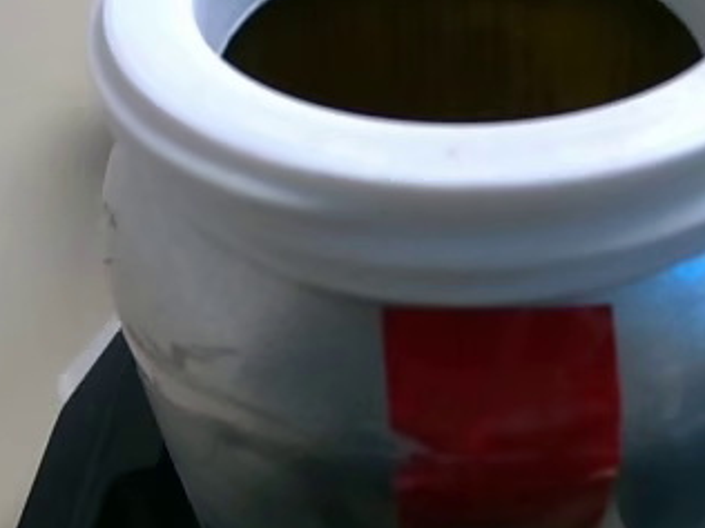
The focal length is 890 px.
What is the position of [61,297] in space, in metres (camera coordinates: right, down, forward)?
(-0.087, 0.010, 0.266)

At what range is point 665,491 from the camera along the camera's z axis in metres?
0.067

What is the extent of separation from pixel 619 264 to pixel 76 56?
34.1cm

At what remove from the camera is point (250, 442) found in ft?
0.219

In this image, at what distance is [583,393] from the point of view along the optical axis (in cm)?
5.9

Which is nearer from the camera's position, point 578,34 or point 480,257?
point 480,257

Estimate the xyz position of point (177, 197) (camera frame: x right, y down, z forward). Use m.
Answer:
(-0.012, -0.005, 0.059)

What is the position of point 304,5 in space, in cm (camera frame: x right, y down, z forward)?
(-0.5, -2.5, 8.4)

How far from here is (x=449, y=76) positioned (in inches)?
3.59

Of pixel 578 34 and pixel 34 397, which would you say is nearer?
pixel 578 34

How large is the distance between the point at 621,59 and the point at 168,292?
49 millimetres

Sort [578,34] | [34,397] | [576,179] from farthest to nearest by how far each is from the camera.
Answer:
[34,397] > [578,34] > [576,179]

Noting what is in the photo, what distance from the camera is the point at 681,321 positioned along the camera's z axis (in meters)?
0.060

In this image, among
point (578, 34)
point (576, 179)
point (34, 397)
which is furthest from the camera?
point (34, 397)

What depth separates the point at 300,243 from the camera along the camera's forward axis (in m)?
0.055

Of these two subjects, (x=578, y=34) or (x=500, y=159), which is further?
(x=578, y=34)

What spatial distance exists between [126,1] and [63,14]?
0.348m

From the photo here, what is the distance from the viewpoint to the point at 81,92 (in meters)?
0.342

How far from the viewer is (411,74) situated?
0.091 m

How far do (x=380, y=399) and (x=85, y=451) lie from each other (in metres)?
0.036

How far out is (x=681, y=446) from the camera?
0.212ft
